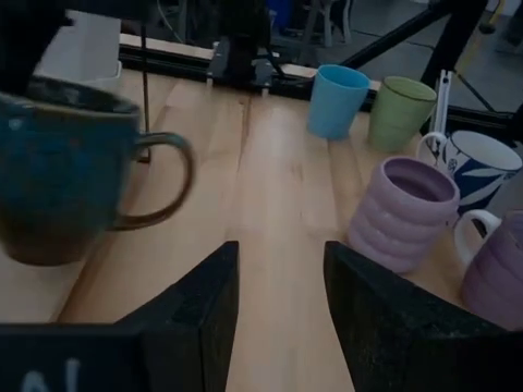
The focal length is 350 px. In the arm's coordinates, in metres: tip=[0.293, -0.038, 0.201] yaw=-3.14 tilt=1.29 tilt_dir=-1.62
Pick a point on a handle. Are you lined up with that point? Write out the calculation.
Handle: pixel (478, 216)
Where the gripper would land if lowered straight down: below the picture
Error right in the picture ≈ 0.245 m
Error up in the picture ≈ 0.209 m
Picture right, in the arm's axes = (cos(yaw), sin(yaw)) = (cos(-3.14), sin(-3.14)) = (-1.000, -0.002)
Picture up, in the arm's axes = (-sin(yaw), cos(yaw)) = (0.002, -1.000)
Move = error right × picture right + error up × picture up = 0.245 × (-1.000, -0.002) + 0.209 × (0.002, -1.000) = (-0.245, -0.209) m
New position = tip + move = (0.293, -0.038) + (-0.245, -0.209) = (0.048, -0.247) m
Distance to move = √((-0.245)² + (-0.209)²) = 0.322 m
Lined up (within 0.02 m)? 0.322 ≥ 0.02, so no
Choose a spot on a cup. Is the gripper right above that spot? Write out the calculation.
Cup: pixel (55, 142)
Where the gripper would land if lowered straight down: below the picture
Error right in the picture ≈ -0.110 m
Error up in the picture ≈ 0.084 m
Picture right, in the arm's axes = (cos(yaw), sin(yaw)) = (cos(-3.14), sin(-3.14)) = (-1.000, -0.002)
Picture up, in the arm's axes = (-sin(yaw), cos(yaw)) = (0.002, -1.000)
Move = error right × picture right + error up × picture up = -0.110 × (-1.000, -0.002) + 0.084 × (0.002, -1.000) = (0.110, -0.084) m
New position = tip + move = (0.293, -0.038) + (0.110, -0.084) = (0.403, -0.122) m
Distance to move = √(0.110² + (-0.084)²) = 0.138 m
Lined up (within 0.02 m)? 0.138 ≥ 0.02, so no
